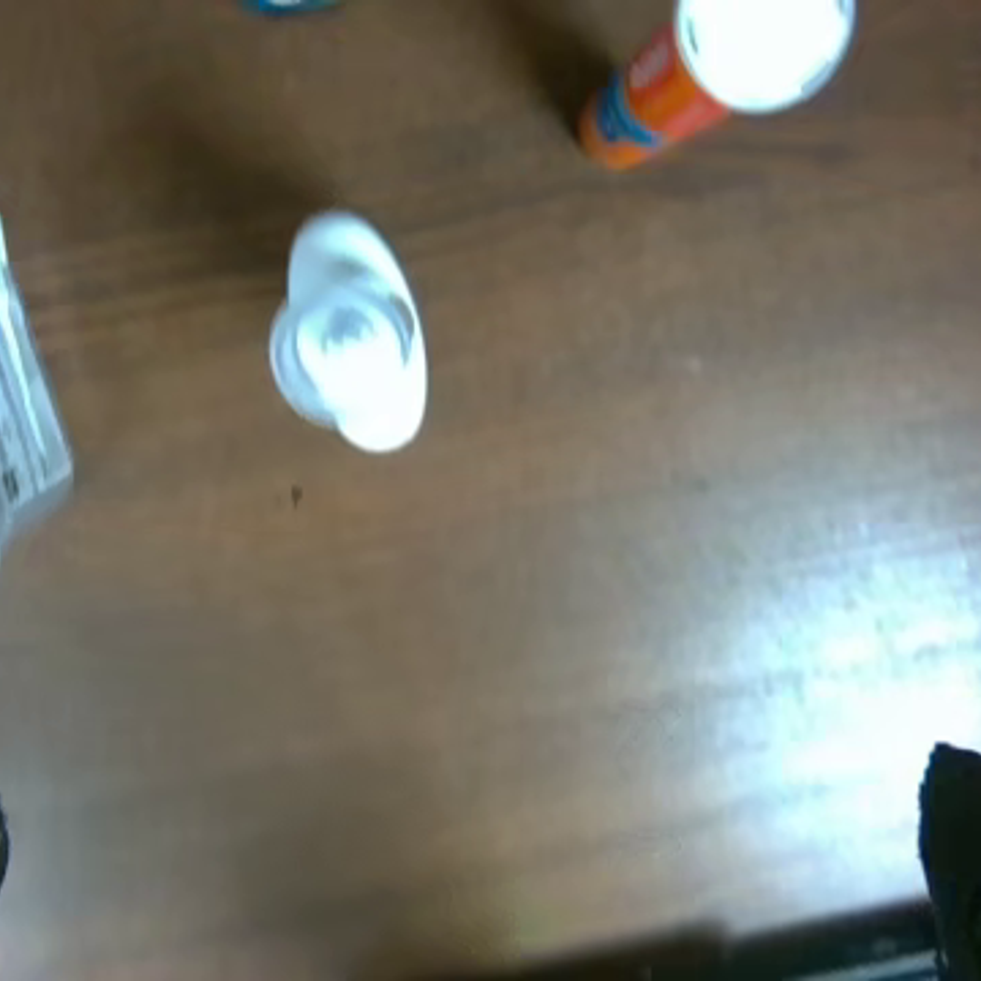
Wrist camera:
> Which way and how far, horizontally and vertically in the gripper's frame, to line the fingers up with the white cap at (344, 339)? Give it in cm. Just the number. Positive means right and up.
(-1.8, 2.2)
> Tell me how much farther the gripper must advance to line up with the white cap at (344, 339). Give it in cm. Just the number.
11.0
